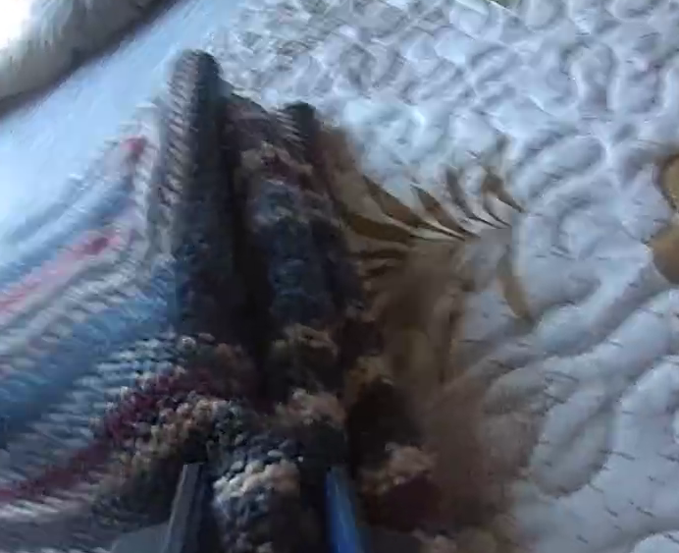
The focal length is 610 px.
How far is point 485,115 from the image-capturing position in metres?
0.206

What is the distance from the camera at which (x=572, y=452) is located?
127 mm

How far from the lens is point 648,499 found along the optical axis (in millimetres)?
110

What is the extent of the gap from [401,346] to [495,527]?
6.4 centimetres

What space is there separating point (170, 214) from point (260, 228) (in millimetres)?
27

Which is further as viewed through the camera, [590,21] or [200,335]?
[590,21]

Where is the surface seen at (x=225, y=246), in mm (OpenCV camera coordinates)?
(-30, -8, 159)

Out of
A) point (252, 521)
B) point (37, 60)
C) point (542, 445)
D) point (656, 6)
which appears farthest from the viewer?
point (37, 60)

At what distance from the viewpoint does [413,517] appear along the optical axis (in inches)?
4.93

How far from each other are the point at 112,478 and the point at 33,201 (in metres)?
0.576

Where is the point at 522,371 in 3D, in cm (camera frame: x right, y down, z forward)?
(4.7, 2.3, 14.7)

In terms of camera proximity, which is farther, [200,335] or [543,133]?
[543,133]

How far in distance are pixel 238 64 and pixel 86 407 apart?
28.3 centimetres

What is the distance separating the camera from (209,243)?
15.7cm

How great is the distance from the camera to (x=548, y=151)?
17.8cm

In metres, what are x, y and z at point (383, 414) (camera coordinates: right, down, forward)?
(0.011, 0.032, 0.140)

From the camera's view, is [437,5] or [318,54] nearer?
[437,5]

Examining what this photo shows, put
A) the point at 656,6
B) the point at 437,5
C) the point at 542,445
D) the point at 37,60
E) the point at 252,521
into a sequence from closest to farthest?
the point at 252,521, the point at 542,445, the point at 656,6, the point at 437,5, the point at 37,60

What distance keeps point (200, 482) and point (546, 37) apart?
193 millimetres

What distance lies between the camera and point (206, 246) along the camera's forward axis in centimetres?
15.6

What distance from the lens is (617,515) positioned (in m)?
0.112

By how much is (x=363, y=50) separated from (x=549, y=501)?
22.8cm

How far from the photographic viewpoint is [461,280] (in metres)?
0.175
